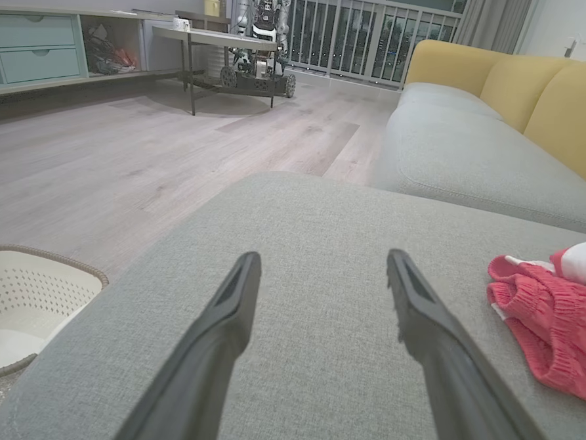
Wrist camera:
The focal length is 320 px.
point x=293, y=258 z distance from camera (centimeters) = 33
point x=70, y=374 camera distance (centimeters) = 23
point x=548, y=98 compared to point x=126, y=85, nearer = point x=548, y=98
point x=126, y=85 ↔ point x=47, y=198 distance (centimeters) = 165
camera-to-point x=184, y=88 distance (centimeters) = 247
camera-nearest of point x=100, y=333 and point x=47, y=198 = point x=100, y=333
